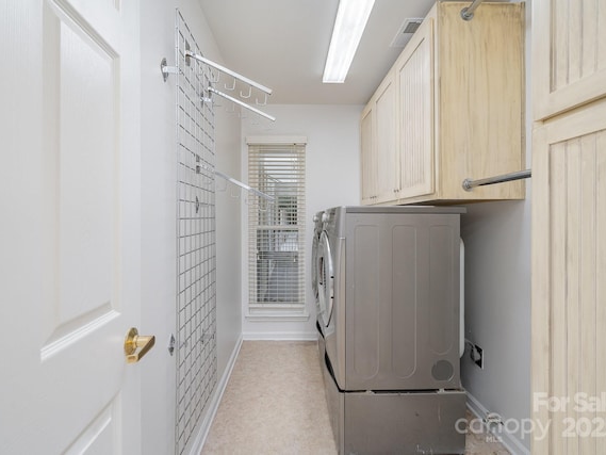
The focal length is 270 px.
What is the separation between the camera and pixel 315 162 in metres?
3.22

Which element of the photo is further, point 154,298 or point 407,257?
point 407,257

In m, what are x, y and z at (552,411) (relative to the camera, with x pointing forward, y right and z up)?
(0.62, 0.56, -0.42)

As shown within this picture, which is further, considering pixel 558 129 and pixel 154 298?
pixel 154 298

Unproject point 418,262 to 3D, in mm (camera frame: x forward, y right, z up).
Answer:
(1607, 675, -207)

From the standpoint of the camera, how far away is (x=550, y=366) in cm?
63

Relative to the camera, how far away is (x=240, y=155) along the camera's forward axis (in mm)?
3116

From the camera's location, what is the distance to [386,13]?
1760 millimetres

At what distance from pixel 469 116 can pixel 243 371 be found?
8.52 feet

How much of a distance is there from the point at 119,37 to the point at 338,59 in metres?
1.86

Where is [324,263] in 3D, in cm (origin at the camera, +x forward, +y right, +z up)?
(194, 15, -26)

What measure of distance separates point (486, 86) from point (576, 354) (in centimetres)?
146

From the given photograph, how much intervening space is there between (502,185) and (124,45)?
1803mm

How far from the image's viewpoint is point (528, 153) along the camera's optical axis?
1.50m

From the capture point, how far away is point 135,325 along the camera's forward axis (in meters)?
0.76

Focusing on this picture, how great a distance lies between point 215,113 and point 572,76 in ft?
6.50

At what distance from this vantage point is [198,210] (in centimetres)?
163

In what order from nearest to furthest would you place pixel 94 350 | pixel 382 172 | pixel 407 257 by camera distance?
pixel 94 350 → pixel 407 257 → pixel 382 172

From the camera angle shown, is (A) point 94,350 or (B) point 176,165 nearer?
(A) point 94,350

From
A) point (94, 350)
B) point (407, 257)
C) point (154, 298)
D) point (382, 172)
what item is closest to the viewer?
point (94, 350)

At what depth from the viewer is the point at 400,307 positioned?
1.60 m

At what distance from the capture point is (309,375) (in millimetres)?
2420

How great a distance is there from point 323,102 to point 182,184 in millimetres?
2291
